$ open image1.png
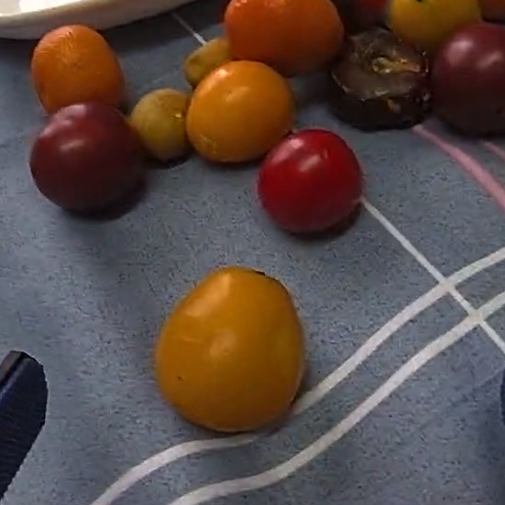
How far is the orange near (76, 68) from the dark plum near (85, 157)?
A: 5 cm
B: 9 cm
A
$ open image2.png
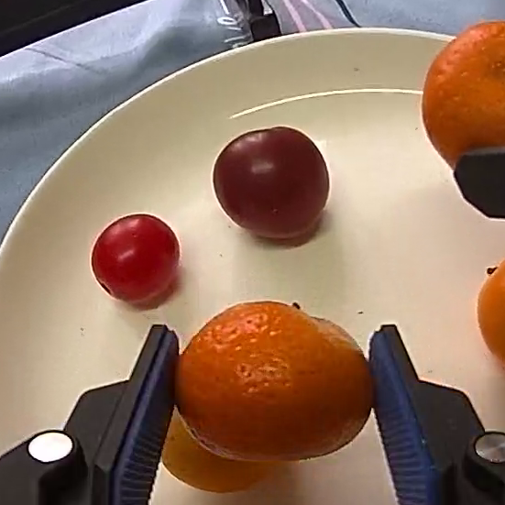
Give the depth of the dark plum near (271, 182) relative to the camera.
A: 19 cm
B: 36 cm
A
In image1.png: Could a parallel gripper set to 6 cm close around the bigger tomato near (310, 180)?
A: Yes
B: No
A
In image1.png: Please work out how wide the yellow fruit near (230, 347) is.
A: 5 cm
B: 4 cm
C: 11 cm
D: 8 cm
B
